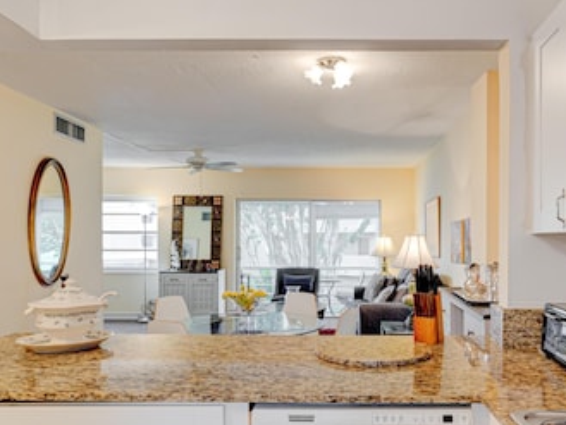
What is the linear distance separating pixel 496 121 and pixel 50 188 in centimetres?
358

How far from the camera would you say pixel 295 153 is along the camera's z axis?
671 centimetres

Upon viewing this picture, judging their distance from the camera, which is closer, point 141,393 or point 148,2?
point 141,393

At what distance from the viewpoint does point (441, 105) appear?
14.0 feet

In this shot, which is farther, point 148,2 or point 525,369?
point 148,2

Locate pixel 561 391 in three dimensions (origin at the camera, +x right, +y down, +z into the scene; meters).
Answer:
(0.80, 0.52, 1.34)

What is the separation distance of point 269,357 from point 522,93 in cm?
140

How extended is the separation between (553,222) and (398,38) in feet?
2.98

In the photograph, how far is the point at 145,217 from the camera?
850 centimetres

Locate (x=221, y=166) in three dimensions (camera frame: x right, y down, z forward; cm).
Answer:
(-66, -51, 590)

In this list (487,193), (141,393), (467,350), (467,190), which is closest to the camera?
(141,393)

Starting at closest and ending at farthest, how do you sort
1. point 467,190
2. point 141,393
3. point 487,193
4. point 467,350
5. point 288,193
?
point 141,393, point 467,350, point 487,193, point 467,190, point 288,193

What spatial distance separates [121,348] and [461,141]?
142 inches

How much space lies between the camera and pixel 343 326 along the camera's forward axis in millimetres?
3918

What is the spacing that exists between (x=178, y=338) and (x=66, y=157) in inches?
122

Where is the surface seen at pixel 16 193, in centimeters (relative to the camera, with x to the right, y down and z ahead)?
(-195, -12, 406)

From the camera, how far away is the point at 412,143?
582 centimetres

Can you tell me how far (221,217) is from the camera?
26.7 feet

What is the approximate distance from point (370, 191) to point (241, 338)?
5.94 m

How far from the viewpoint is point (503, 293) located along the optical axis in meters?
1.92

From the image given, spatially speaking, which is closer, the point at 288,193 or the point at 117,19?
the point at 117,19

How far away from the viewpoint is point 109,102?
444 centimetres

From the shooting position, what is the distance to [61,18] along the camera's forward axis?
2.13 meters
